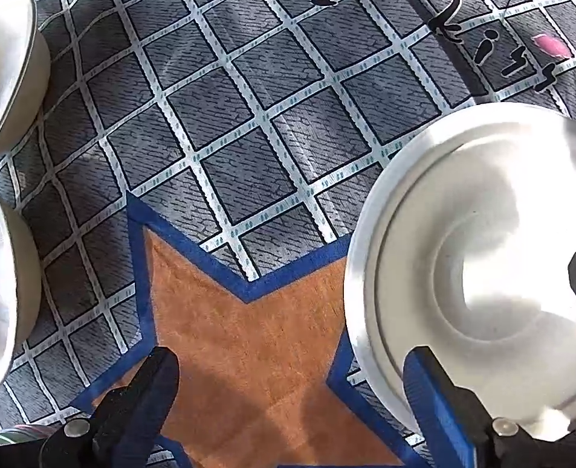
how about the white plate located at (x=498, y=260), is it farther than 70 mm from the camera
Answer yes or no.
yes
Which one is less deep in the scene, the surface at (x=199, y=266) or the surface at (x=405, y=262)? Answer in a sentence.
In the depth comparison of the surface at (x=199, y=266) and the surface at (x=405, y=262), the closer one is the surface at (x=405, y=262).
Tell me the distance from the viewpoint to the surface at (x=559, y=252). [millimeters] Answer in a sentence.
The depth of the surface at (x=559, y=252) is 138 mm.
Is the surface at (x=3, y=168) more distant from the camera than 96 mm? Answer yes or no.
yes
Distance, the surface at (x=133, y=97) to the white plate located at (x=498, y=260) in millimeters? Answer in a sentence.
The vector from the surface at (x=133, y=97) to the white plate located at (x=498, y=260) has a length of 202 mm.
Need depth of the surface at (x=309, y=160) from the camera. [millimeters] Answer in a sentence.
From the lens, the surface at (x=309, y=160) is about 166 mm away.
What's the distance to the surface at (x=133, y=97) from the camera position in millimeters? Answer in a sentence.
The surface at (x=133, y=97) is at a depth of 184 mm.
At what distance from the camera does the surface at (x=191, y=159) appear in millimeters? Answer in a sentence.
Seen from the camera, the surface at (x=191, y=159) lies at a depth of 176 mm.
